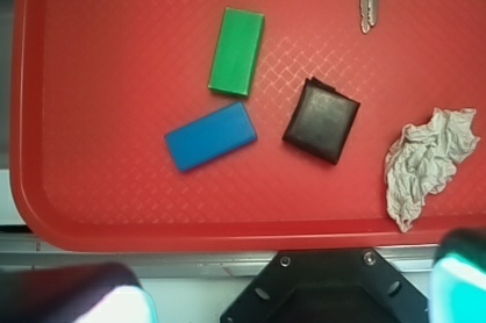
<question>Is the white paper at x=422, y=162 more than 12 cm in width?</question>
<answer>no</answer>
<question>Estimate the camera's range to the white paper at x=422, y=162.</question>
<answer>About 0.271 m from the camera.</answer>
